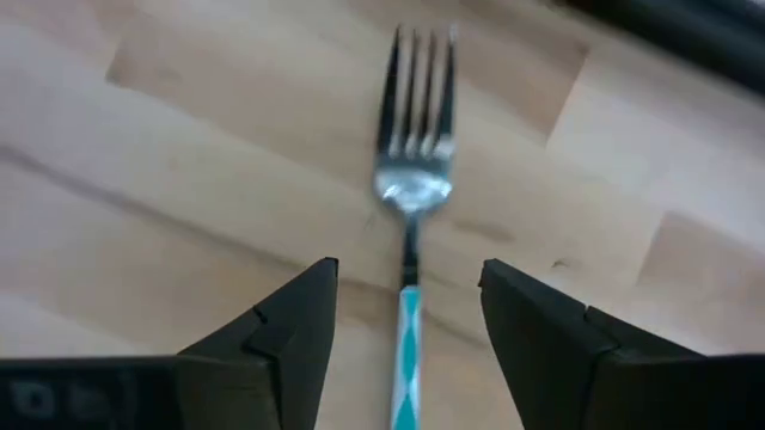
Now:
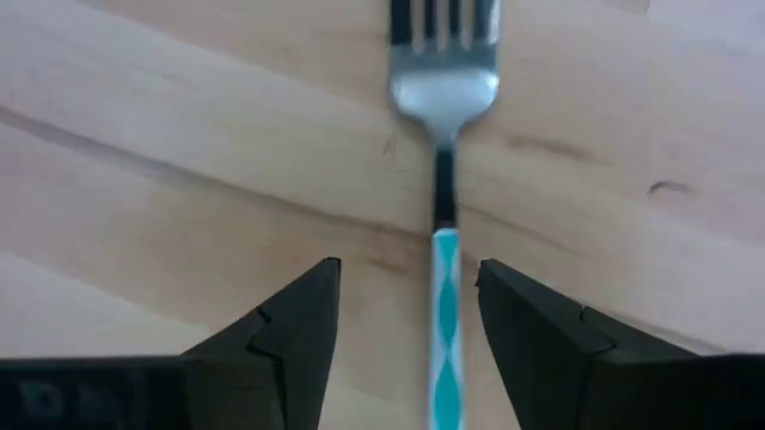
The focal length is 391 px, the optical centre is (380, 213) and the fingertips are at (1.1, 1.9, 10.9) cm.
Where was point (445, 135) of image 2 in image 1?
[413, 215]
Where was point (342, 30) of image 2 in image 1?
[340, 135]
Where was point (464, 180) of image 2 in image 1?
[424, 251]
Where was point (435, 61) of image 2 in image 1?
[408, 163]
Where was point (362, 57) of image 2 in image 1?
[353, 157]
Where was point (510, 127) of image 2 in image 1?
[458, 214]
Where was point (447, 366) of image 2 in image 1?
[407, 402]
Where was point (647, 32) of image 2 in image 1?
[549, 160]
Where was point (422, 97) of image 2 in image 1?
[397, 187]
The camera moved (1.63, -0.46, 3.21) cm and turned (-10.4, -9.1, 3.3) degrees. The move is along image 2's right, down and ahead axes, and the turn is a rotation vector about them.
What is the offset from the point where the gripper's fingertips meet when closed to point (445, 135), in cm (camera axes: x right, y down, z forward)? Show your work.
In image 1: (413, 215)
Lens distortion: small
Without the rotation = (413, 215) rotated by (10.4, 9.1, -3.3) degrees = (476, 138)
Disparity in x = 476 - 445 = 31 px
Pixels from centre = 476 - 380 = 96 px
Depth = (focal length * move right - pixels from centre * move ahead) / disparity = (391 * 1.63 - 96 * 3.21) / 31 = (637.33 - 308.16) / 31 = 329.17 / 31 = 10.6 cm
Right of the camera = (x - centre x) * depth / focal length = (445 - 380) * 10.6 / 391 = 1.8 cm
Down from the camera = (y - centre y) * depth / focal length = (135 - 213) * 10.6 / 391 = -2.1 cm
Offset = (right, down, depth) - fingertips = (1.8, -2.1, 10.6) - (1.1, 1.9, 10.9) = (0.7, -4.0, -0.3) cm
Would closing now pinch that exact spot? no
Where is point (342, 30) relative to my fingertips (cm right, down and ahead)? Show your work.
In image 1: (340, 135)
Lens distortion: small
Without the rotation = (340, 135) rotated by (10.4, 9.1, -3.3) degrees = (395, 59)
Disparity in x = 395 - 342 = 53 px
Pixels from centre = 395 - 380 = 15 px
Depth = (focal length * move right - pixels from centre * move ahead) / disparity = (391 * 1.63 - 15 * 3.21) / 53 = (637.33 - 48.15) / 53 = 589.18 / 53 = 11.1 cm
Right of the camera = (x - centre x) * depth / focal length = (342 - 380) * 11.1 / 391 = -1.1 cm
Down from the camera = (y - centre y) * depth / focal length = (30 - 213) * 11.1 / 391 = -5.2 cm
Offset = (right, down, depth) - fingertips = (-1.1, -5.2, 11.1) - (1.1, 1.9, 10.9) = (-2.2, -7.1, 0.2) cm
Would closing now pinch that exact spot? no
